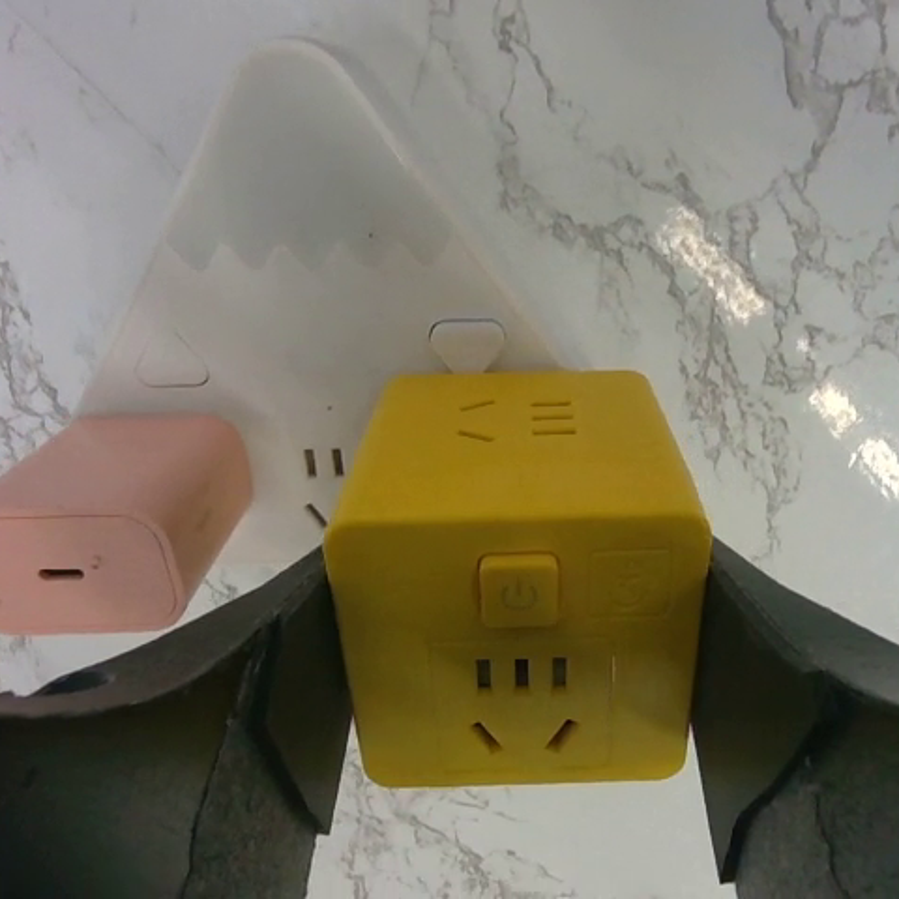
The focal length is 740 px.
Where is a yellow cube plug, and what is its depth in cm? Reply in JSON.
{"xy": [515, 562], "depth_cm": 11.0}
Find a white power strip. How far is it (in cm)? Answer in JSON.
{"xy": [323, 225], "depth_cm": 14.7}
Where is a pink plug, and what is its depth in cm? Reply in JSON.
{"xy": [98, 515], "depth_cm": 12.8}
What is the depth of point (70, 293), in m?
0.195
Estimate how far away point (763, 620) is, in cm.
9.5
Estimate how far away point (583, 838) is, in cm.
23.7
